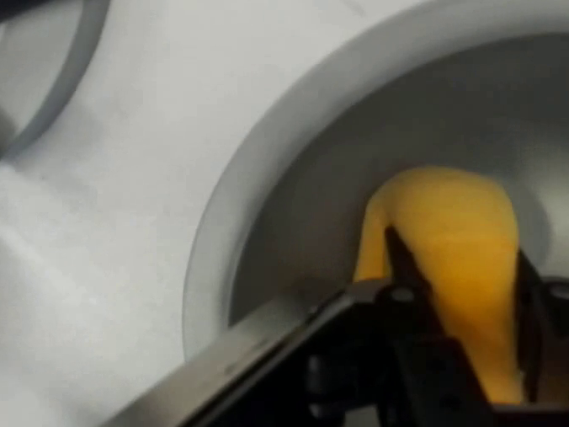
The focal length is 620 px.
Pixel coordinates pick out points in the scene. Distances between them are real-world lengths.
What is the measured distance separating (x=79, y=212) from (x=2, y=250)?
21 mm

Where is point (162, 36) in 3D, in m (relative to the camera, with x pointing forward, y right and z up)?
(0.130, -0.025, 0.037)

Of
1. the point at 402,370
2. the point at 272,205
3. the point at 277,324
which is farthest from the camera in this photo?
the point at 272,205

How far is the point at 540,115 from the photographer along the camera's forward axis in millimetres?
139

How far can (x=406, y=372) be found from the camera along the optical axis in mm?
94

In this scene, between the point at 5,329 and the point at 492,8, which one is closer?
the point at 492,8

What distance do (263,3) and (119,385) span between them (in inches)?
3.82

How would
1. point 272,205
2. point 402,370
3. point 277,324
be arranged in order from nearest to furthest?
point 402,370
point 277,324
point 272,205

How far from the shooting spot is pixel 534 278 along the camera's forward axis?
0.130 m

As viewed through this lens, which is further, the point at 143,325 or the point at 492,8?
the point at 143,325

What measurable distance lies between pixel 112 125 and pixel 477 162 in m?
0.085

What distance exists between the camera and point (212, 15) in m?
0.128

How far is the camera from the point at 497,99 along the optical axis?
0.137m

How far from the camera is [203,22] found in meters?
0.128

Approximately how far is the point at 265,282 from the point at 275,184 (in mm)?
25

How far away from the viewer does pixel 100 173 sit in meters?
0.141

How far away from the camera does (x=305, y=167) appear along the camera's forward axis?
0.464 ft

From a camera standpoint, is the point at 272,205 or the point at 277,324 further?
the point at 272,205

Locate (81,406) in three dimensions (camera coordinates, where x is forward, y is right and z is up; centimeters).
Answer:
(16.0, -5.0, -4.8)

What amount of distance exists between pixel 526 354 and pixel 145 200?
0.295ft

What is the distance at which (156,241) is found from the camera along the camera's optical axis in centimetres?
14.4

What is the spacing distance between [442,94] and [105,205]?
80 mm

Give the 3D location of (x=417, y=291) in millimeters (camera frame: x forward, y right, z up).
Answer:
(125, 28, -16)
